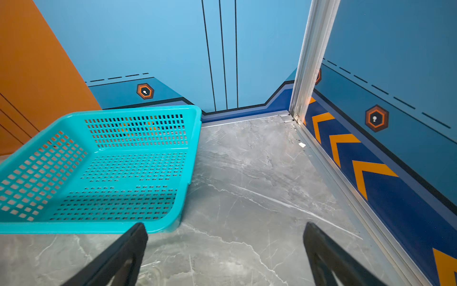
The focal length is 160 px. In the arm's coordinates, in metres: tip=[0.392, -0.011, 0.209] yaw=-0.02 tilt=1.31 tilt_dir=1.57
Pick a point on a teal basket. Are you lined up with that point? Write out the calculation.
Teal basket: pixel (100, 175)
Where the gripper would land if it went straight down: below the image
Error right in the image ≈ -0.318 m
Error up in the image ≈ 0.199 m
Image right, in the arm's axes = (cos(yaw), sin(yaw)) = (cos(-0.02), sin(-0.02)) = (1.000, -0.020)
Image up, in the arm's axes = (-sin(yaw), cos(yaw)) = (0.020, 1.000)
Move = error right × image right + error up × image up = -0.318 × (1.000, -0.020) + 0.199 × (0.020, 1.000) = (-0.314, 0.205) m
New position = tip + move = (0.392, -0.011) + (-0.314, 0.205) = (0.078, 0.194) m
Length of the move = √((-0.314)² + 0.205²) = 0.375 m
Lined up (within 0.02 m)? 0.375 ≥ 0.02, so no
